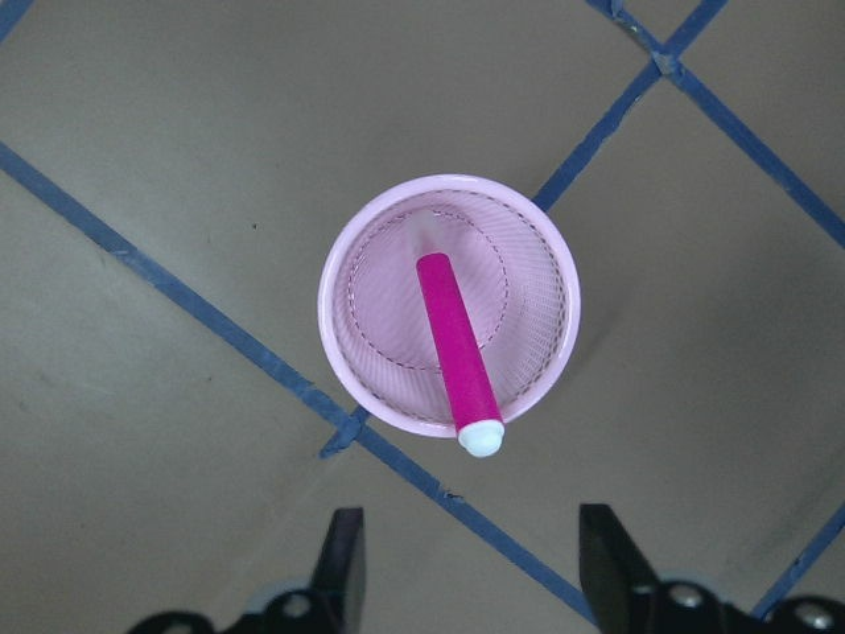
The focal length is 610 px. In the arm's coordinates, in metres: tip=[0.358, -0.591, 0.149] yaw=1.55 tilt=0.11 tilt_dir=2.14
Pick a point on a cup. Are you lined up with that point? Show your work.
Cup: at (328, 311)
Where the gripper would land: (422, 416)
Offset right in the image ≈ -0.038 m
Offset up in the image ≈ 0.058 m
Image right, in the arm's axes = (cos(yaw), sin(yaw)) = (cos(1.55), sin(1.55)) = (0.021, 1.000)
Image up, in the arm's axes = (-sin(yaw), cos(yaw)) = (-1.000, 0.021)
Move = offset right · image right + offset up · image up = -0.038 · (0.021, 1.000) + 0.058 · (-1.000, 0.021) = (-0.059, -0.037) m
Target = tip + move = (0.358, -0.591) + (-0.059, -0.037) = (0.299, -0.628) m
Length of the move = √((-0.059)² + (-0.037)²) = 0.070 m
Lined up (within 0.02 m)? 0.070 ≥ 0.02, so no
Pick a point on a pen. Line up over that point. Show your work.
Pen: at (456, 346)
Where the gripper would land: (422, 416)
Offset right in the image ≈ 0.006 m
Offset up in the image ≈ 0.044 m
Image right, in the arm's axes = (cos(yaw), sin(yaw)) = (cos(1.55), sin(1.55)) = (0.021, 1.000)
Image up, in the arm's axes = (-sin(yaw), cos(yaw)) = (-1.000, 0.021)
Move = offset right · image right + offset up · image up = 0.006 · (0.021, 1.000) + 0.044 · (-1.000, 0.021) = (-0.044, 0.007) m
Target = tip + move = (0.358, -0.591) + (-0.044, 0.007) = (0.314, -0.584) m
Length of the move = √((-0.044)² + 0.007²) = 0.045 m
Lined up to begin with (within 0.02 m)? 0.045 ≥ 0.02, so no
